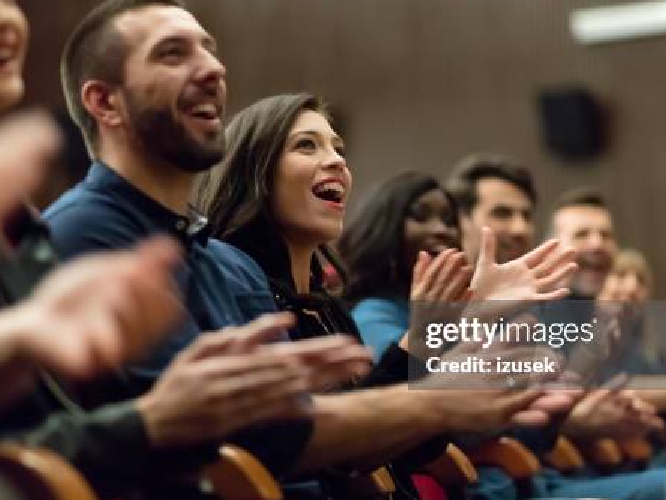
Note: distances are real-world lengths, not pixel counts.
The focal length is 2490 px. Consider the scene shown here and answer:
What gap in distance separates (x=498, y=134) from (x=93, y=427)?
7.97m

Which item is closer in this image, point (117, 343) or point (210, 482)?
point (117, 343)

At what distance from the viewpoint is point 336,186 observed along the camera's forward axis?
12.6 ft

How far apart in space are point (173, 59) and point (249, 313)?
364 millimetres

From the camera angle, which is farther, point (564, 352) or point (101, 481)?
point (564, 352)

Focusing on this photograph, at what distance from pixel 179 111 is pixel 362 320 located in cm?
134

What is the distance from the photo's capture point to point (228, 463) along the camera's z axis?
2.71 m

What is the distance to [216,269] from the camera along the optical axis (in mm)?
3276

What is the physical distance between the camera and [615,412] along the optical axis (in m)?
4.99

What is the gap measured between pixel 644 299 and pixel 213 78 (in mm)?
3904

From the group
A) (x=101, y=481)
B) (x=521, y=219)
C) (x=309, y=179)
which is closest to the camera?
(x=101, y=481)

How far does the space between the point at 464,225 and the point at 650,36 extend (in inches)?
174

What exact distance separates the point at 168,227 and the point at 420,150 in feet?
24.2

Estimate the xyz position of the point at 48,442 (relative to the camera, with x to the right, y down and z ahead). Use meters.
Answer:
(-0.27, 0.18, 2.38)

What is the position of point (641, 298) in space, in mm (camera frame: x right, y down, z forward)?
(855, 133, 6908)

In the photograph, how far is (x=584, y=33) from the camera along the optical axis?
9974 millimetres

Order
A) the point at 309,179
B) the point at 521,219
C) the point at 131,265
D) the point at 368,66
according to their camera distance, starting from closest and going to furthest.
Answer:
1. the point at 131,265
2. the point at 309,179
3. the point at 521,219
4. the point at 368,66

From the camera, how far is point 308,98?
399cm

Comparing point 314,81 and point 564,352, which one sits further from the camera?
point 314,81

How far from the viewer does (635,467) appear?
5.41 metres

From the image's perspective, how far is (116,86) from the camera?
3.25 meters

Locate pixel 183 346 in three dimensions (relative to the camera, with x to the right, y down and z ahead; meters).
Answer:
(-0.17, 0.11, 2.87)

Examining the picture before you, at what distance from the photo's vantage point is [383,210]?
4.70 m
